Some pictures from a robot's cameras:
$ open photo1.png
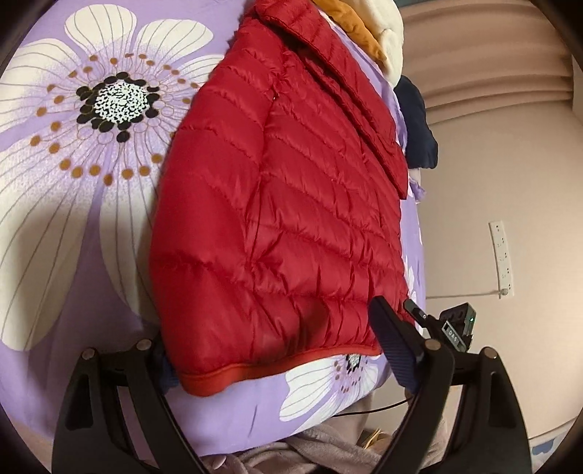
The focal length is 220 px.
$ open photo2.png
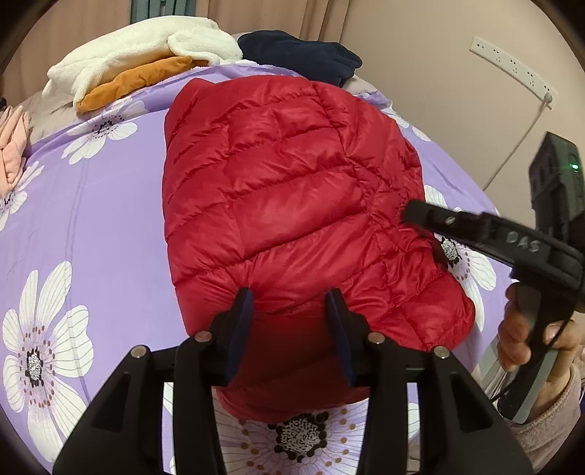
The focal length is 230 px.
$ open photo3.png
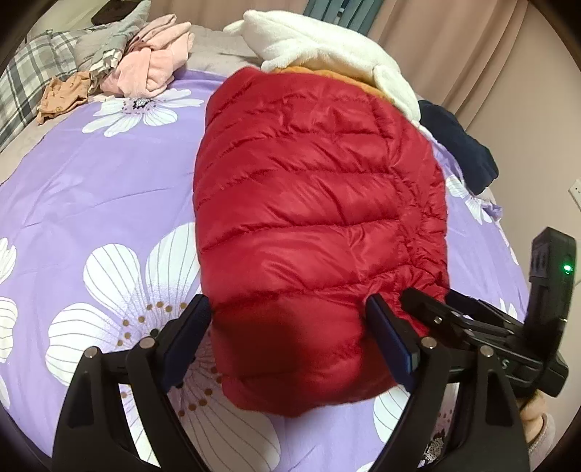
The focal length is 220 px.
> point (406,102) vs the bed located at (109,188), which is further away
Looks like point (406,102).
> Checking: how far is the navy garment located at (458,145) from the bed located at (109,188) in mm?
Estimated: 781mm.
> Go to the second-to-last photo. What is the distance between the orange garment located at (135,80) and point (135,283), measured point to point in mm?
Close to 501mm.
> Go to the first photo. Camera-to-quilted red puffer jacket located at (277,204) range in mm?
The quilted red puffer jacket located at (277,204) sits about 127mm away.
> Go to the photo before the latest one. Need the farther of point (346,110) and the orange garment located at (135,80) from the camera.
Looks like the orange garment located at (135,80).
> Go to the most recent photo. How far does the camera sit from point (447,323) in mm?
Approximately 107mm.
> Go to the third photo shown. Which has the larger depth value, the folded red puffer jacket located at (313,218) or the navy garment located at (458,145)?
The navy garment is further away.
